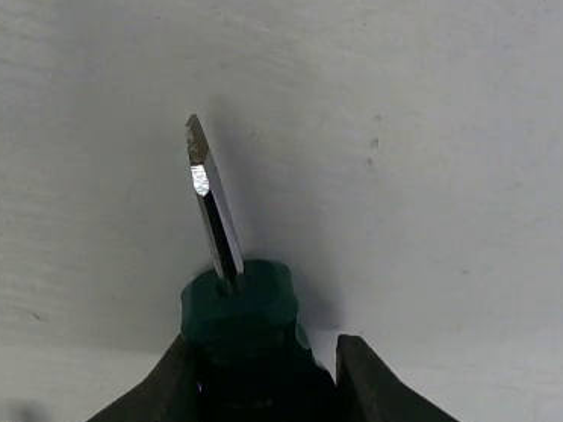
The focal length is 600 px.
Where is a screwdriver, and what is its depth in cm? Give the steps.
Location: (267, 398)
Endpoints: (182, 319), (296, 297)
Span in pixels = sqrt((296 - 182)^2 + (319 - 297)^2) = 116 px
Actual span: about 2.5 cm
Distance from the camera = focal length * actual span / span in pixels = 600 * 2.5 / 116 = 12.9 cm
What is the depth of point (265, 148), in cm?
11.9
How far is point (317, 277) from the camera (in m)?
0.14
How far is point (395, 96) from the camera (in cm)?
11.7
